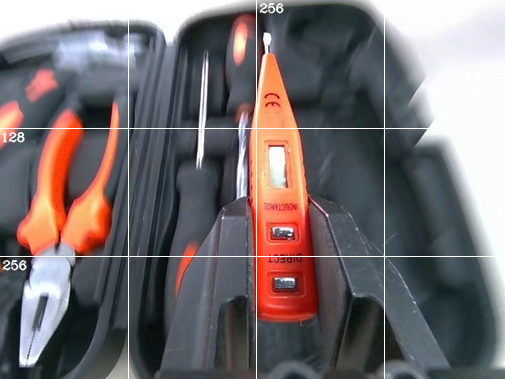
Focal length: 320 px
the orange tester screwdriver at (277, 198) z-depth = 9 centimeters
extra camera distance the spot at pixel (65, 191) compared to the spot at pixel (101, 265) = 3 centimeters
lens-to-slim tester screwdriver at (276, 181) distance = 9 centimeters
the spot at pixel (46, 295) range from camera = 14 centimeters
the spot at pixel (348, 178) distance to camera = 17 centimeters
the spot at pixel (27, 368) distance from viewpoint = 12 centimeters
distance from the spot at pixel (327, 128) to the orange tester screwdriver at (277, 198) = 12 centimeters
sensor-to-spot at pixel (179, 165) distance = 17 centimeters
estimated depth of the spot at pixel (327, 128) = 19 centimeters
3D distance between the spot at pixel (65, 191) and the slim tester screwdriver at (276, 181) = 14 centimeters
